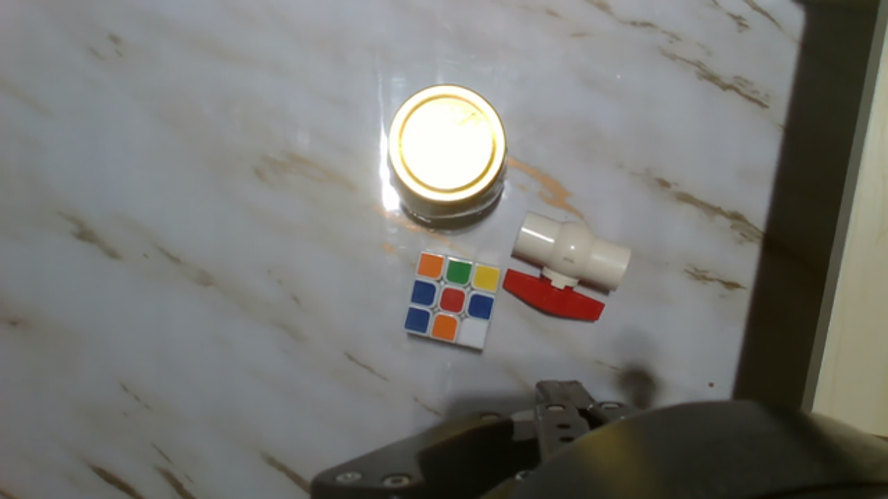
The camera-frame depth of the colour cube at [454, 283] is 405 mm.
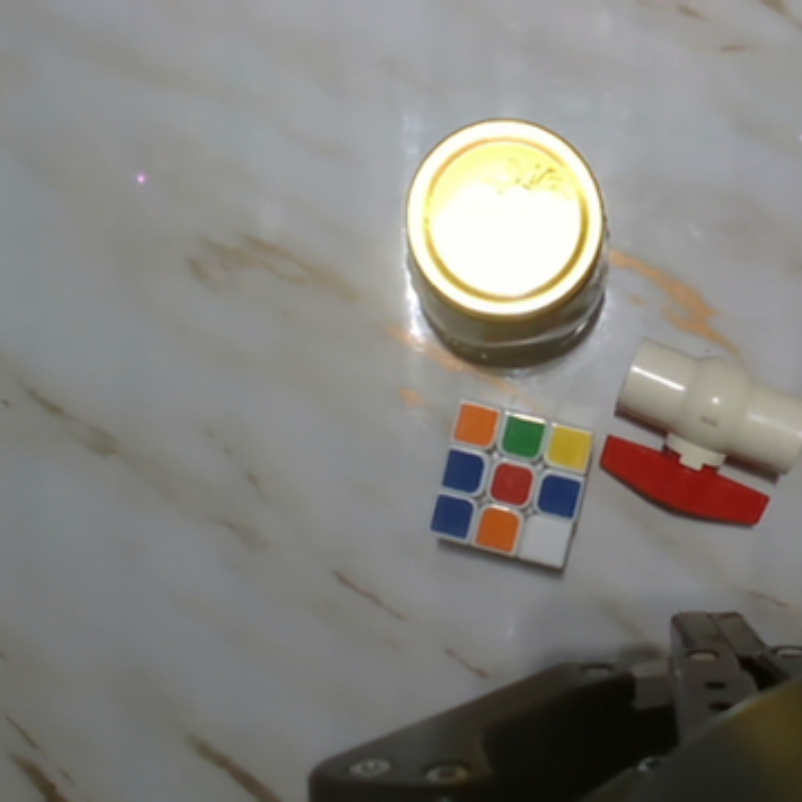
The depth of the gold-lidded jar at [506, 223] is 358 mm.
